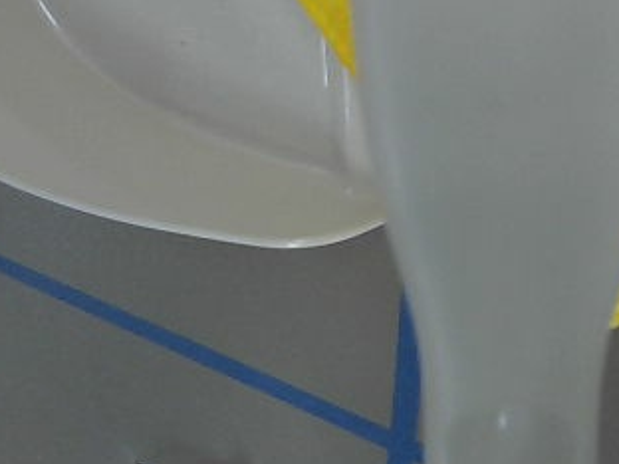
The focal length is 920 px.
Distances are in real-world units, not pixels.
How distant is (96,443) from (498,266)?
1.205 ft

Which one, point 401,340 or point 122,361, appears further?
point 122,361

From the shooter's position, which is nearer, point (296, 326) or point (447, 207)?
point (447, 207)

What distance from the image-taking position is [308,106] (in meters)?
0.268

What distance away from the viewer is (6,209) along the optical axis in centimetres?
39.8

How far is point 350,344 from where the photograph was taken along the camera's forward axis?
0.322 metres

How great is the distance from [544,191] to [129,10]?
0.655 feet

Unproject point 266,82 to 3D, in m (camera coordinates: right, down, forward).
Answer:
(-0.012, -0.044, 0.272)

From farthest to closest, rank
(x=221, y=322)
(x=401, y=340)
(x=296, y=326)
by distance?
(x=221, y=322)
(x=296, y=326)
(x=401, y=340)

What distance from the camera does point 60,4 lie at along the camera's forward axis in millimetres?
298

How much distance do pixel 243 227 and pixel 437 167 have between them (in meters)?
0.147

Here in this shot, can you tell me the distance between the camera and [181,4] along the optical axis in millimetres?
276

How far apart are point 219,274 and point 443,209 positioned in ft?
0.743

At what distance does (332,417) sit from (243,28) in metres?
0.152

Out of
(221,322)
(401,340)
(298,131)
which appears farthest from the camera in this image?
(221,322)

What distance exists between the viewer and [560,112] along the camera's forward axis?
4.57 inches

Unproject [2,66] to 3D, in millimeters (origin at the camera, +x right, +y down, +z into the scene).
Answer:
(-92, -51, 289)

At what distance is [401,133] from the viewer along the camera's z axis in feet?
0.405

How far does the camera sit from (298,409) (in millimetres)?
355

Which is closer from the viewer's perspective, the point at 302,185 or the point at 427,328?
the point at 427,328

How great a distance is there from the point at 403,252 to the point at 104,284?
10.84 inches

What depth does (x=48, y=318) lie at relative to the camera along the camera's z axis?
423 mm

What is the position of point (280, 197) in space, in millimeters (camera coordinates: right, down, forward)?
(-8, -10, 272)
